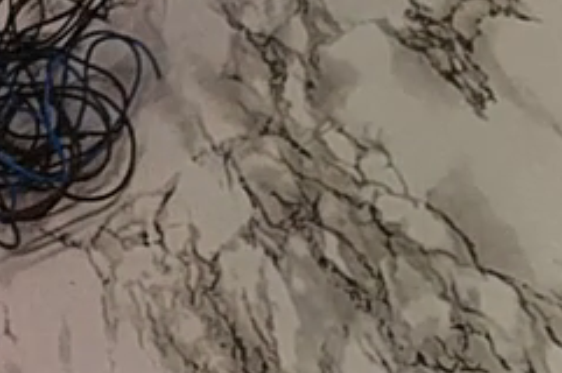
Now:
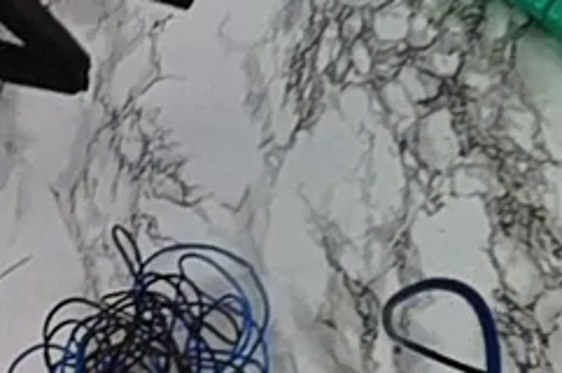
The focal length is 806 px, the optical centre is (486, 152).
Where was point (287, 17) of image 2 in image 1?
out of view
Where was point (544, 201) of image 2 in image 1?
out of view
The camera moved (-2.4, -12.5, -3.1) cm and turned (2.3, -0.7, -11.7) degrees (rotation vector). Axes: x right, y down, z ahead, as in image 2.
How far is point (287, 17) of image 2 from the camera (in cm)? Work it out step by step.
Same point in image 1: out of view, so can't triangulate
Estimated depth ≈ 49.5 cm
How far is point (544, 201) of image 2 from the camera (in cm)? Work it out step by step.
Same point in image 1: out of view, so can't triangulate
Estimated depth ≈ 43.2 cm
